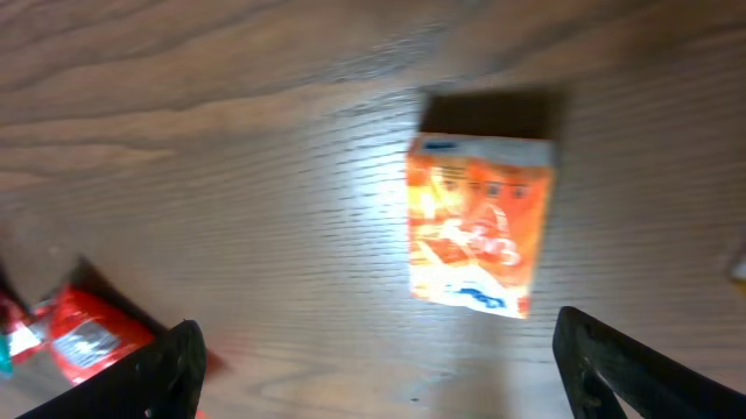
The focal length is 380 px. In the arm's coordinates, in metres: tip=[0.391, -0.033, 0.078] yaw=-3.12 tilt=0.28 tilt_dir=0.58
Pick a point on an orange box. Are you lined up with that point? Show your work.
Orange box: pixel (480, 178)
Where the gripper would land: (410, 209)
Gap right in the picture ≈ 0.023 m
Gap up in the picture ≈ 0.017 m
Picture right, in the arm's axes = (cos(yaw), sin(yaw)) = (cos(-3.12), sin(-3.12)) = (-1.000, -0.022)
Picture up, in the arm's axes = (-sin(yaw), cos(yaw)) = (0.022, -1.000)
Move = gap right × picture right + gap up × picture up = 0.023 × (-1.000, -0.022) + 0.017 × (0.022, -1.000) = (-0.023, -0.018) m
New position = tip + move = (0.391, -0.033) + (-0.023, -0.018) = (0.368, -0.051) m
Length of the move = √((-0.023)² + (-0.018)²) = 0.029 m
Lined up (within 0.02 m)? 0.029 ≥ 0.02, so no
